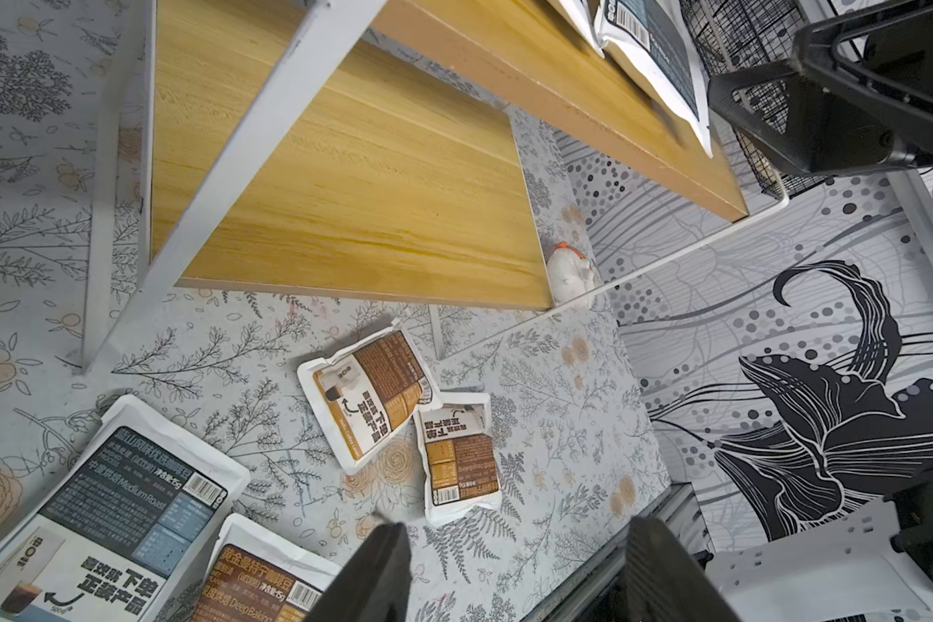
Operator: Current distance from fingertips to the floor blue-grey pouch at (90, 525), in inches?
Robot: About 12.5 inches from the floor blue-grey pouch at (90, 525).
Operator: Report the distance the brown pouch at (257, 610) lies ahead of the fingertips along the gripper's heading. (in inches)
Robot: The brown pouch at (257, 610) is 4.3 inches ahead.
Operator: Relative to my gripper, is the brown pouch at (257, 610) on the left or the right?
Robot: From what I can see, left.
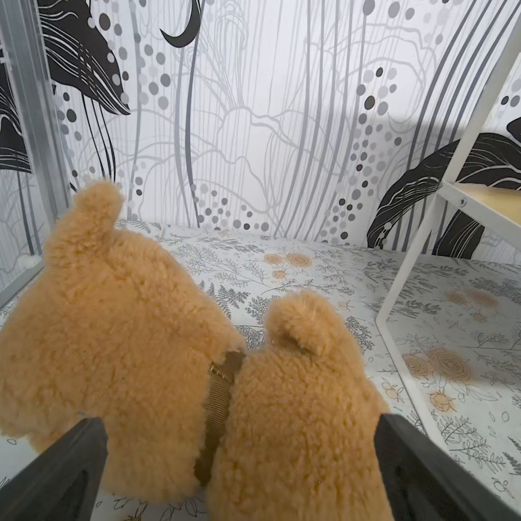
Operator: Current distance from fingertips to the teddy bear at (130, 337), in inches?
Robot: About 2.9 inches from the teddy bear at (130, 337).
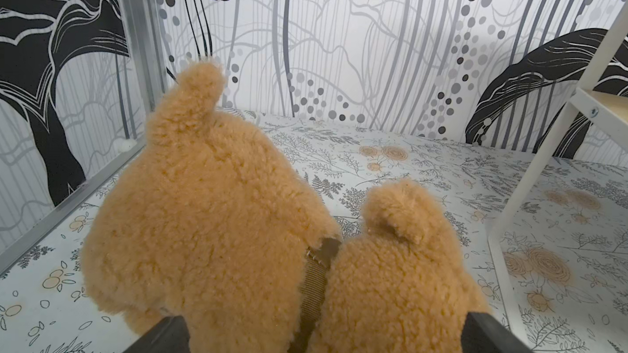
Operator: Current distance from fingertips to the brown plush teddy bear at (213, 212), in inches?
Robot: About 3.1 inches from the brown plush teddy bear at (213, 212).
